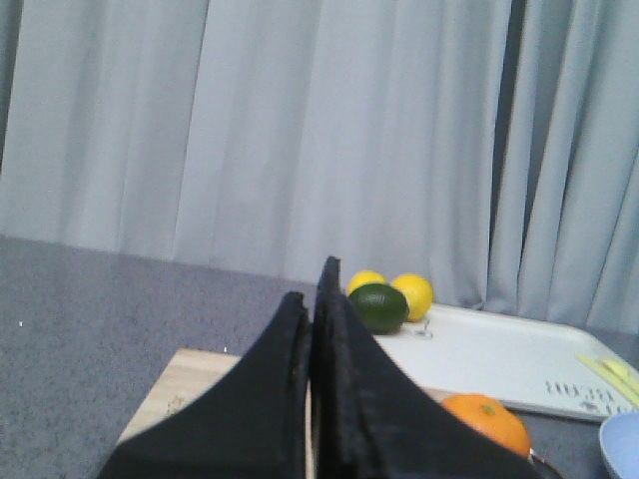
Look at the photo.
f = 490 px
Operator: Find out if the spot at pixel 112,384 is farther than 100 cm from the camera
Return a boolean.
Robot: False
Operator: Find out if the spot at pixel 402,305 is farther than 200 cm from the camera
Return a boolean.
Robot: False
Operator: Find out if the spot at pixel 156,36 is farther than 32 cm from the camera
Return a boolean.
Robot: True
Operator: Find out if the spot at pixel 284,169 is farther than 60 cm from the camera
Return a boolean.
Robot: True
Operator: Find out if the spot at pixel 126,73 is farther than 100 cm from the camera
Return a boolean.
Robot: False
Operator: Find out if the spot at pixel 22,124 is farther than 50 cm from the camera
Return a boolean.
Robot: True
